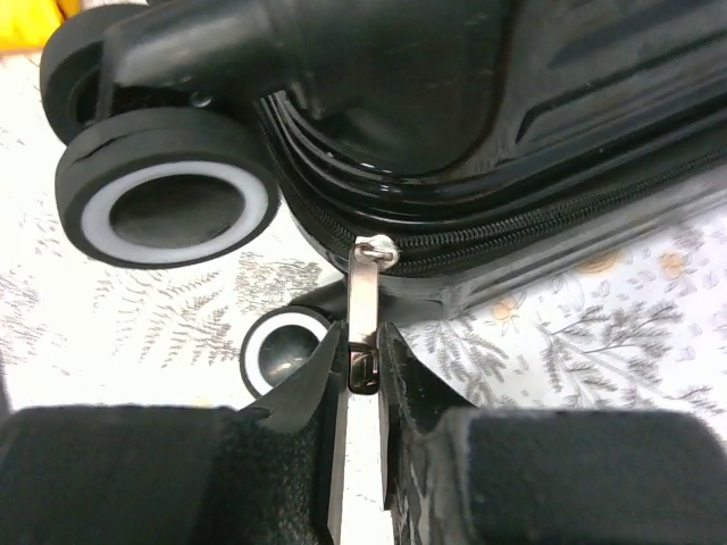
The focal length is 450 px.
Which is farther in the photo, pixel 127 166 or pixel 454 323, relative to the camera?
pixel 454 323

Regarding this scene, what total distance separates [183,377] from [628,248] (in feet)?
0.96

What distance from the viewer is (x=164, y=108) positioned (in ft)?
0.31

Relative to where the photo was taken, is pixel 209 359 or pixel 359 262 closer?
pixel 359 262

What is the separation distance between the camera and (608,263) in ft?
0.91

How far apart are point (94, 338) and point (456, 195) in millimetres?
266

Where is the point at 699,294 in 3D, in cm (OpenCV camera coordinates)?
(20.1, 1.3, 26.3)

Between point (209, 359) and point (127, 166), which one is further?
point (209, 359)

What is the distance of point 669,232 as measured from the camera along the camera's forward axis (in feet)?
0.92

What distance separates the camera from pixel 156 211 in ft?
0.35

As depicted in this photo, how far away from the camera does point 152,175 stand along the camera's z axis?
0.10m

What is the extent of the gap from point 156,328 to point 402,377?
0.816ft

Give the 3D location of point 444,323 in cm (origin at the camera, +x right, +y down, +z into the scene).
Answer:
(4.9, 3.1, 27.4)

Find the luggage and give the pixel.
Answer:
[454, 102]

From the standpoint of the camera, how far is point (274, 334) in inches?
9.28

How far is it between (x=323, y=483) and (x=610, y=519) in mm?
50

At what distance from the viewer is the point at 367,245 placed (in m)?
0.15

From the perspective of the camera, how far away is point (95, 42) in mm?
94
